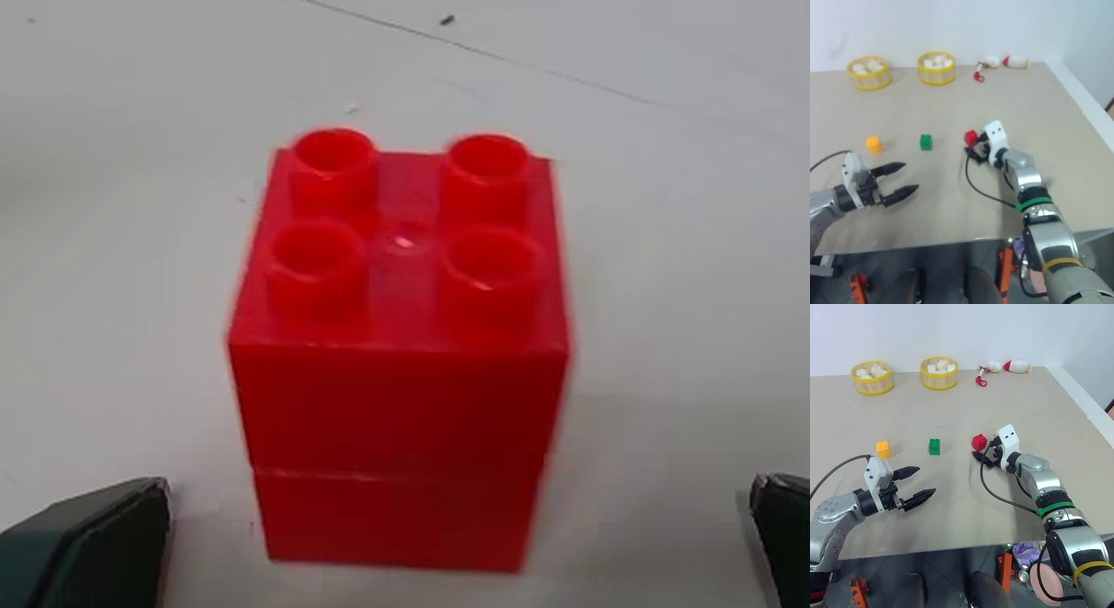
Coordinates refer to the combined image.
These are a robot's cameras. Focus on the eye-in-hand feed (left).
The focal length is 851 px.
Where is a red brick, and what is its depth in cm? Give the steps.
Location: (400, 349)
Edge pixels: (238, 298), (566, 312)
Span in the image = √((566 − 238)² + (312 − 298)²) = 328 px
Actual span ≈ 3.1 cm
Depth = focal length × actual span / span in the image = 851 × 3.1 / 328 = 8.0 cm
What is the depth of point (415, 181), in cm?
9.4
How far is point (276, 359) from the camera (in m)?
0.078
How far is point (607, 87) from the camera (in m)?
0.177
